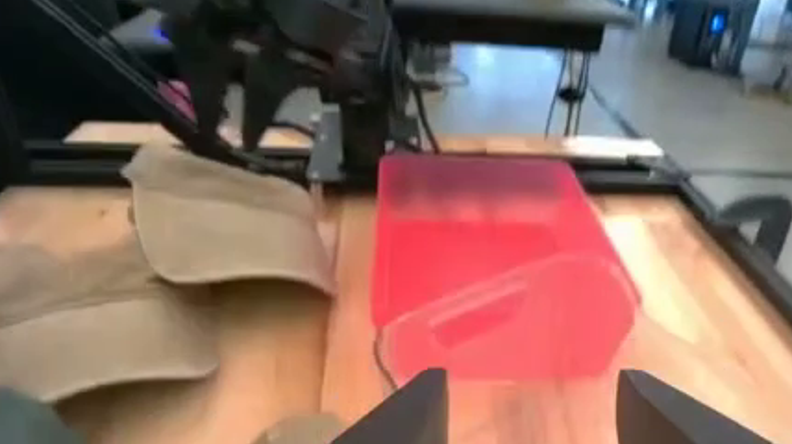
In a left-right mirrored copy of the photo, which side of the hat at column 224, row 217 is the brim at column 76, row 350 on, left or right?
Right
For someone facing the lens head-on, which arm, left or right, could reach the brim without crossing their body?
Right
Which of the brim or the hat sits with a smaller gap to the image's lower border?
The brim
